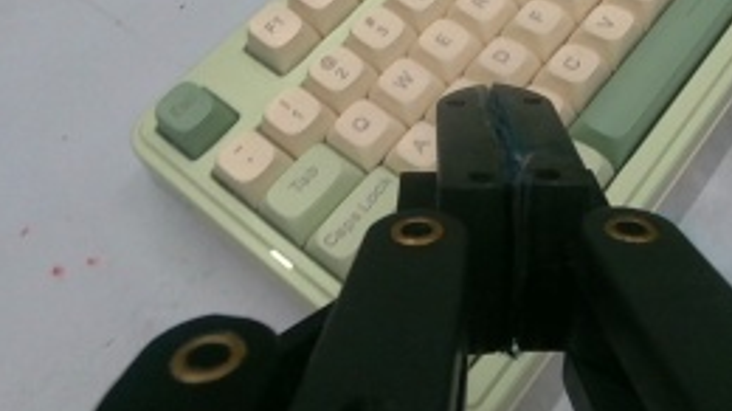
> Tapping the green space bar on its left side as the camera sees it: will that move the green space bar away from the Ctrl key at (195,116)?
Yes.
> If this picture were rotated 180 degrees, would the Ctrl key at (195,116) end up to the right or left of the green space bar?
Right.
